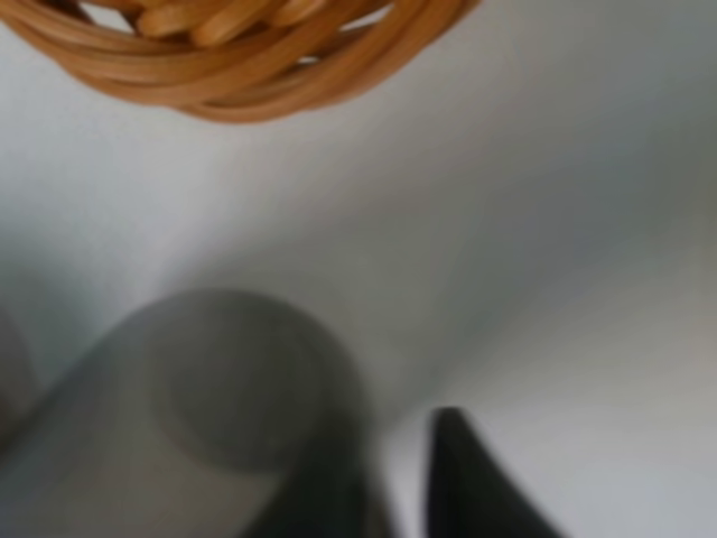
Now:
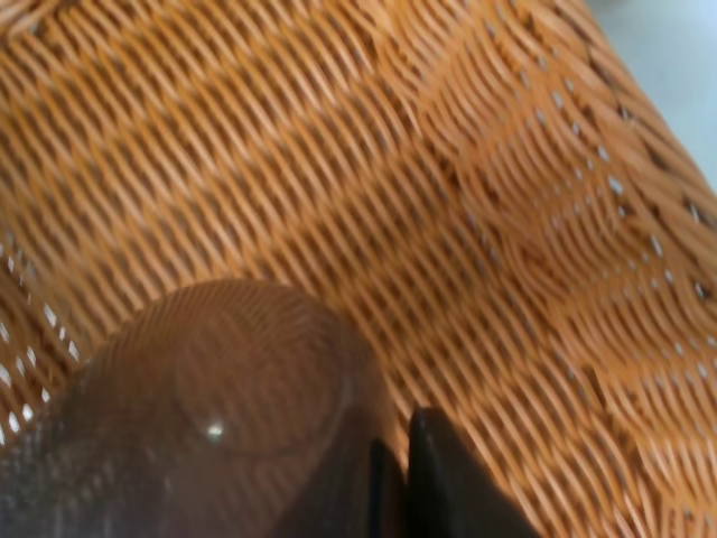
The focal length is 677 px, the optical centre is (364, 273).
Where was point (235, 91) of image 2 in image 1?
out of view
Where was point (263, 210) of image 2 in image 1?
out of view
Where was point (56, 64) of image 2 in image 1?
out of view
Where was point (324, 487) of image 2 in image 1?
on the gripper
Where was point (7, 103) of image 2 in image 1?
out of view
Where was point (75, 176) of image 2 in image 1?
out of view
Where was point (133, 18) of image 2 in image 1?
out of view
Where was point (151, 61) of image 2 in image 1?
out of view
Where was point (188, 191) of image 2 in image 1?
out of view
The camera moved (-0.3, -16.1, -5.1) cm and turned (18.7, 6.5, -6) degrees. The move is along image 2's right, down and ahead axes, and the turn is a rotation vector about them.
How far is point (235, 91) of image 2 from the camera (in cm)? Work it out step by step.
Same point in image 1: out of view, so can't triangulate
Depth: about 19.6 cm
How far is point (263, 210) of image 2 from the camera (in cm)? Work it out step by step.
Same point in image 1: out of view, so can't triangulate
Depth: about 19.4 cm
